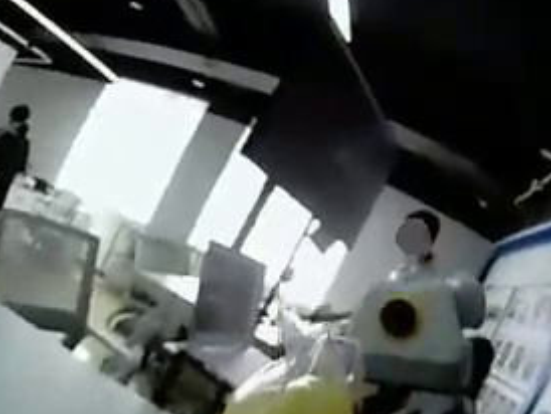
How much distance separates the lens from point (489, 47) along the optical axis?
2.352 metres

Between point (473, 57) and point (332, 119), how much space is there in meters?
2.160

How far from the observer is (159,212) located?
4813 mm

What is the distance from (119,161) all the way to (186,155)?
0.857m

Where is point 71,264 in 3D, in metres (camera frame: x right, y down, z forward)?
(-0.738, 0.180, 1.411)

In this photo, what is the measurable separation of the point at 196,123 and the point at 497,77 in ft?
11.364

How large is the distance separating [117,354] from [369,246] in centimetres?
319.3

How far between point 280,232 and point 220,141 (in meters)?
1.344

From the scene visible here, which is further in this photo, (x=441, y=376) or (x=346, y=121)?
(x=346, y=121)

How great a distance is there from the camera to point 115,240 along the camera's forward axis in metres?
4.452

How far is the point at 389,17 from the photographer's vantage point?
102.30 inches

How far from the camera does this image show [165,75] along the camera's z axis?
4985 millimetres

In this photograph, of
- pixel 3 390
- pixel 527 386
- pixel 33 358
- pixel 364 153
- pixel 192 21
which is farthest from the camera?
pixel 192 21

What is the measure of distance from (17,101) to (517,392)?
6.757m

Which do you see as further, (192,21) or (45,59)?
(45,59)

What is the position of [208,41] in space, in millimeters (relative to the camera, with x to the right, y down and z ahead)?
(-630, -1688, 3996)

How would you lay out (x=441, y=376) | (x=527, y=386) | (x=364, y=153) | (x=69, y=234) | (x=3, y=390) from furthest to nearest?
(x=527, y=386), (x=69, y=234), (x=364, y=153), (x=3, y=390), (x=441, y=376)

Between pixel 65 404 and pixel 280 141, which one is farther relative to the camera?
pixel 280 141

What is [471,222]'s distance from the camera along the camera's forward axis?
397.3 cm

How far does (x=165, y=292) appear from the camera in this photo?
214.0cm

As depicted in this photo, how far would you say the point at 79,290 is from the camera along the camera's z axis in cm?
142.4

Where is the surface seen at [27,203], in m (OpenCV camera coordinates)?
(-2.440, -0.152, 3.735)

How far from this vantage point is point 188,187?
15.901 feet
